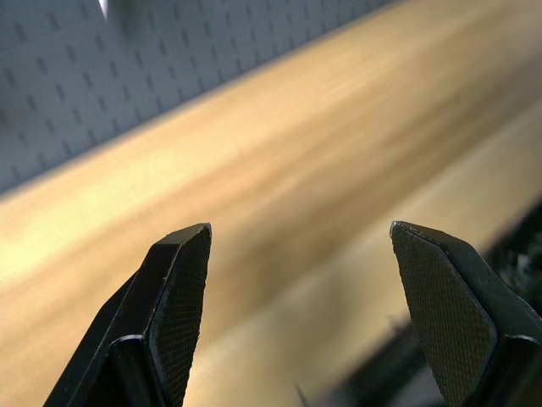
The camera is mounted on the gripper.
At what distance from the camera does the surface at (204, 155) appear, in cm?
30.2 centimeters, roughly.
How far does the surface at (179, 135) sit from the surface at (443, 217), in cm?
Around 24.6 centimeters.
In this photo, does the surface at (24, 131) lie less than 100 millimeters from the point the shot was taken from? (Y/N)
N
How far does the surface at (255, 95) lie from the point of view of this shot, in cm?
I'd estimate 35.6 centimeters.
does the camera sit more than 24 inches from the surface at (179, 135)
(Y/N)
N
